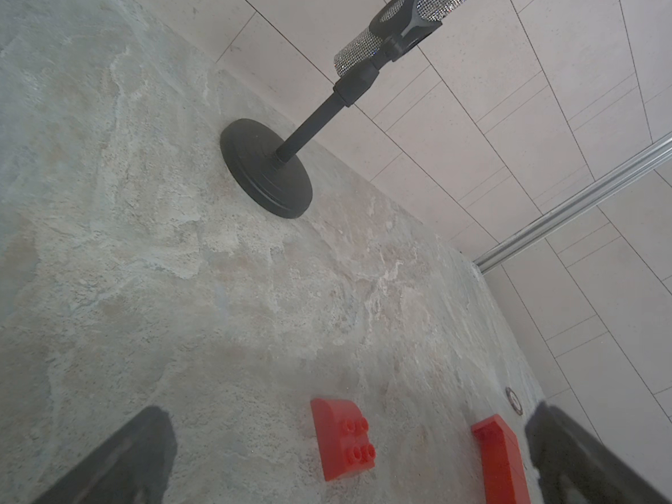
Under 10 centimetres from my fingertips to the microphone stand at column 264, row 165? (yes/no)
No
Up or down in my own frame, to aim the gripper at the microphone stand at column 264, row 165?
Down
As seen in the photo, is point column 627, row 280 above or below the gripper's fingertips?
Above
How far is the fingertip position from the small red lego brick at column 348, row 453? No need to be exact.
17 centimetres
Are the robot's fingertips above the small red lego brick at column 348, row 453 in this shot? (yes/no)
Yes
